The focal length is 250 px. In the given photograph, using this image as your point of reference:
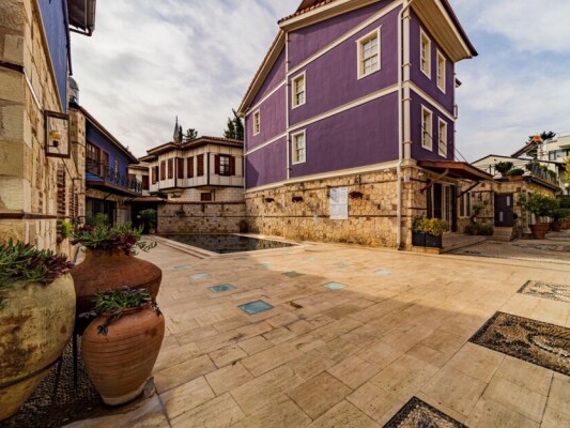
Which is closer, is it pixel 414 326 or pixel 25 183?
pixel 25 183

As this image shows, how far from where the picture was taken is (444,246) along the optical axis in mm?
8325

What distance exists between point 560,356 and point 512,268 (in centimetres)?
438

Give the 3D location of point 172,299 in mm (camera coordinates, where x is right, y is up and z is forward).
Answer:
(-1755, -1352, 4180)

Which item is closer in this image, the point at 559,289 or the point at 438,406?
the point at 438,406

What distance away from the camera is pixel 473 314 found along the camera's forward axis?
3.13 metres

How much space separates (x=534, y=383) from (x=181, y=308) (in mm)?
3963

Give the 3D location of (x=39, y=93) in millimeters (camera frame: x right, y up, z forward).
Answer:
(-2897, 1437, 3263)

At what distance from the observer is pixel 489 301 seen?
3.54 m

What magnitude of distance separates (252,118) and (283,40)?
5676mm

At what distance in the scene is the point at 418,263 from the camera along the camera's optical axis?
249 inches

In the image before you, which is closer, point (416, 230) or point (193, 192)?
point (416, 230)

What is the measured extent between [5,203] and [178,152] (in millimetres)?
22488

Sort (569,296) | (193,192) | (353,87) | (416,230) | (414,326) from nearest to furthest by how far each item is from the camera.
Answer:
(414,326) < (569,296) < (416,230) < (353,87) < (193,192)

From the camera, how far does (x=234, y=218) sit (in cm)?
1938

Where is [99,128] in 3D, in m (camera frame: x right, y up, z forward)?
(-9.70, 4.54, 14.27)

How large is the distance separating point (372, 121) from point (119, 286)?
9762 mm

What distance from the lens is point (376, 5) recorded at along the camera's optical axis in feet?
30.9

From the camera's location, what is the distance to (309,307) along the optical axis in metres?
3.59

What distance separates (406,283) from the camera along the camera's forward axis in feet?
15.1

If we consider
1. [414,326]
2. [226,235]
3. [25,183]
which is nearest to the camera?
[25,183]

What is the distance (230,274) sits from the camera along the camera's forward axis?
5704mm

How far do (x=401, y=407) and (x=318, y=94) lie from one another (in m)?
12.4
